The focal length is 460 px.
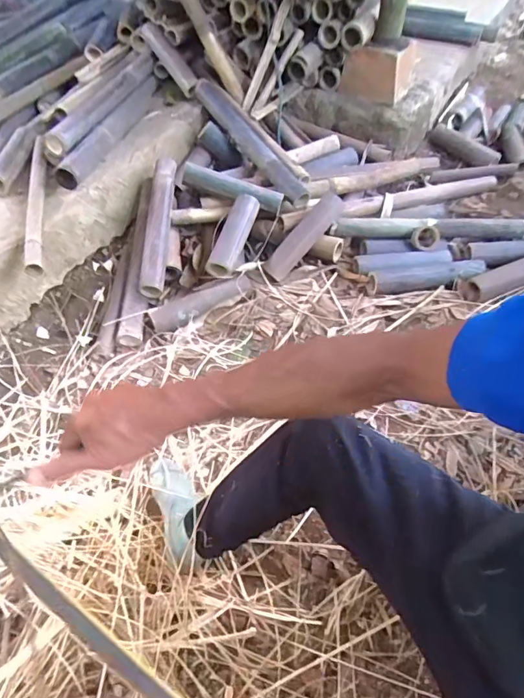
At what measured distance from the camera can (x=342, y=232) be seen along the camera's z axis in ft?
4.956

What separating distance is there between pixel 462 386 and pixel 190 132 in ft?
5.458

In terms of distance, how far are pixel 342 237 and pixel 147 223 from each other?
624 mm

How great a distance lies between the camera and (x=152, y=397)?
0.464 m

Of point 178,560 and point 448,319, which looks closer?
point 178,560

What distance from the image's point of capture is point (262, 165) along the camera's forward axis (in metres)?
1.604

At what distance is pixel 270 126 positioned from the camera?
5.890 feet

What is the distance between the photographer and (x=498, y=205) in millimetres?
1764

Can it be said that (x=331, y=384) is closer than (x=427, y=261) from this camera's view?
Yes

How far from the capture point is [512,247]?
4.865ft

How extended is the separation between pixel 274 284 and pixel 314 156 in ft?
2.078

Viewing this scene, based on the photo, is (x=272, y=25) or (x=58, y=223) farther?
(x=272, y=25)

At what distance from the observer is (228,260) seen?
159.6cm

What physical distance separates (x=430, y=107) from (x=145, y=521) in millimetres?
1933

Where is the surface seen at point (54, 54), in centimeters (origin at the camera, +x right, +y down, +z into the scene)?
(-79.2, -112.2, 175.5)

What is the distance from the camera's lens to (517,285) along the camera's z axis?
4.607 feet

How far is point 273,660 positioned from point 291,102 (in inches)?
76.52

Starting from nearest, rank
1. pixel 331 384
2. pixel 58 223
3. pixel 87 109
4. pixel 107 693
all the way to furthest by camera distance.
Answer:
pixel 331 384 → pixel 107 693 → pixel 58 223 → pixel 87 109

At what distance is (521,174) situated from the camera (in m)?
1.898

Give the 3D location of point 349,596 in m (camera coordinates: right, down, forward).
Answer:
(0.167, 0.475, 0.877)

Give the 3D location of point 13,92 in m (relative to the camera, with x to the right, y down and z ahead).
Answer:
(-0.897, -0.928, 1.664)

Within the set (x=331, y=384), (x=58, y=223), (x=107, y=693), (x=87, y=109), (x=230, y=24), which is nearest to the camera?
(x=331, y=384)

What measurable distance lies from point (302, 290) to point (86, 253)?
0.695m
